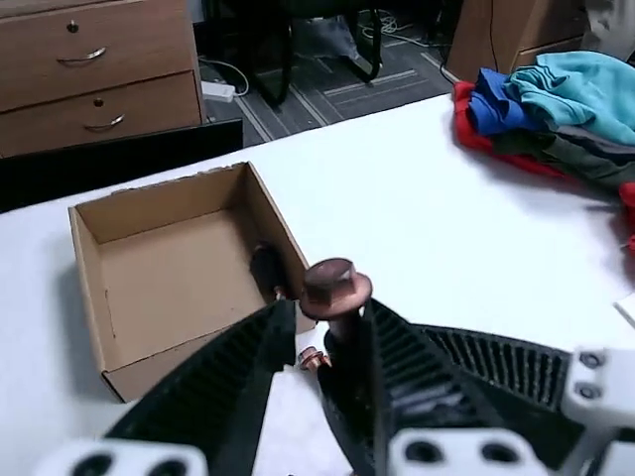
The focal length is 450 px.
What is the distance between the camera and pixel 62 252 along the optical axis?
39.5 cm

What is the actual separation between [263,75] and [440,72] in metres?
0.795

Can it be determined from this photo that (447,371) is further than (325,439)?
No

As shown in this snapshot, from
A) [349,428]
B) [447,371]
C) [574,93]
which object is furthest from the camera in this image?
[574,93]

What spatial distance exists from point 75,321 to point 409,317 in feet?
0.874

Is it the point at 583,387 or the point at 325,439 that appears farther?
the point at 325,439

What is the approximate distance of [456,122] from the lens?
524 millimetres

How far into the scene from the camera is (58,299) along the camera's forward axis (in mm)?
365

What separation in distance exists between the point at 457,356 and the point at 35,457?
29.3 cm

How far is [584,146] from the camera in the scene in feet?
1.485

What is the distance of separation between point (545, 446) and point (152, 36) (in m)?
1.179

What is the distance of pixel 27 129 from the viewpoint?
3.543ft

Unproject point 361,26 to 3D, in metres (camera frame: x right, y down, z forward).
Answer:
(0.211, -1.027, 2.179)

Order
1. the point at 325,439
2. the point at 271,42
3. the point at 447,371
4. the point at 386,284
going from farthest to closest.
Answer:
the point at 271,42
the point at 386,284
the point at 325,439
the point at 447,371

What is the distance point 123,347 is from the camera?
34.0cm

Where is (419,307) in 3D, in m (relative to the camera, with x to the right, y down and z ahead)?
(0.085, 0.059, 0.378)

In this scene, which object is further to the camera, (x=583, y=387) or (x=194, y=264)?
(x=194, y=264)

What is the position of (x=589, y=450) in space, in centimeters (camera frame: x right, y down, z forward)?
(6.3, 4.9, 10.4)

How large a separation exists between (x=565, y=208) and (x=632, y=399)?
0.413 meters

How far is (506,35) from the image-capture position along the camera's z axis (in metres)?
1.725

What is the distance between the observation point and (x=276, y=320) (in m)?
0.123

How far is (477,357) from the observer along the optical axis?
0.441ft

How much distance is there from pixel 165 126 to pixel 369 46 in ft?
3.867
